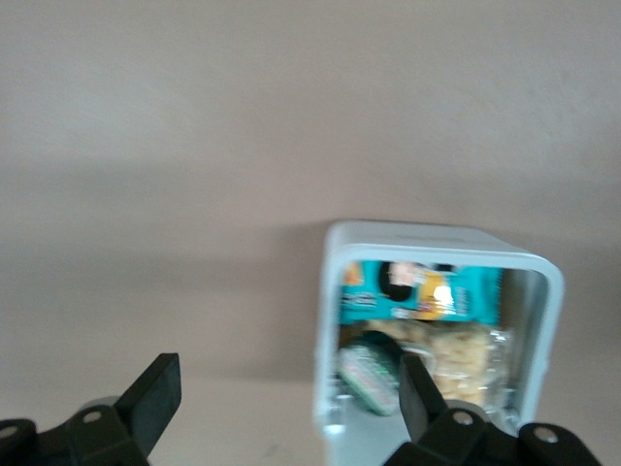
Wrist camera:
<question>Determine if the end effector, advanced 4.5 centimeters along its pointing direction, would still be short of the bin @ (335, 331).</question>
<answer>yes</answer>
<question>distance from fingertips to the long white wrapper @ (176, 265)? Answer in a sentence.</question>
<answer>The camera can't see the long white wrapper from here.</answer>
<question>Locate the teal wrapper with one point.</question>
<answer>(419, 292)</answer>
